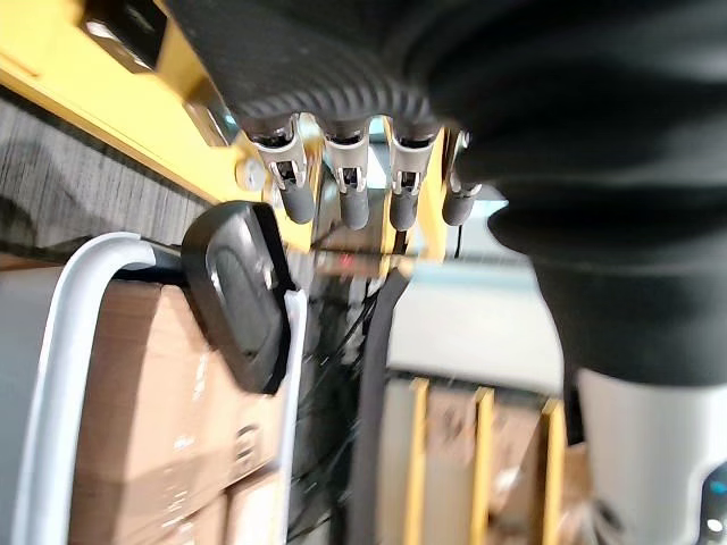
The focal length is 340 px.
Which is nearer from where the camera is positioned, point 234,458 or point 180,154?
point 234,458

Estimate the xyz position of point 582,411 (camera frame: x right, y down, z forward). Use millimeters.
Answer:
(45, 28, 75)

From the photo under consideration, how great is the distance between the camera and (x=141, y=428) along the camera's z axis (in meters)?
0.32

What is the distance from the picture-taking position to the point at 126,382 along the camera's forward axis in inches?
12.49

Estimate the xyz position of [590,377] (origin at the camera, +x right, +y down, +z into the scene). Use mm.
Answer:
(45, 20, 71)

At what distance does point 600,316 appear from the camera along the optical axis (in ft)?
0.21

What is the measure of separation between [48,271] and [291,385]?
0.37 m

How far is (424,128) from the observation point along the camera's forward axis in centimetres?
12.0

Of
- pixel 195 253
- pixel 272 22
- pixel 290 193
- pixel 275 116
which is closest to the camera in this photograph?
pixel 272 22

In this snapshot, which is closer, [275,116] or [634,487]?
[634,487]

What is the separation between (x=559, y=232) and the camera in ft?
0.20

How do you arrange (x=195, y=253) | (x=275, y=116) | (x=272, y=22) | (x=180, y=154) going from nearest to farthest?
(x=272, y=22)
(x=275, y=116)
(x=195, y=253)
(x=180, y=154)

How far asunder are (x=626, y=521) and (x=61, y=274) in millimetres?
367

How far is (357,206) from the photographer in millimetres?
171

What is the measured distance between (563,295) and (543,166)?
0.093 feet

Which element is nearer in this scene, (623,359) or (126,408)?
(623,359)

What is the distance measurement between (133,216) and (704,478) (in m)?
1.02

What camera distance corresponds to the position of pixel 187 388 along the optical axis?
0.38m

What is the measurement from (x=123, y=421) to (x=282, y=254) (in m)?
0.25

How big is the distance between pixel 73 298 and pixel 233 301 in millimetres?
151

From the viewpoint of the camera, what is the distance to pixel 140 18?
0.50m

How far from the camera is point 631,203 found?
0.175ft

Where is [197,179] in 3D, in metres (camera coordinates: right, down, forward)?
(-0.347, -0.200, 0.669)
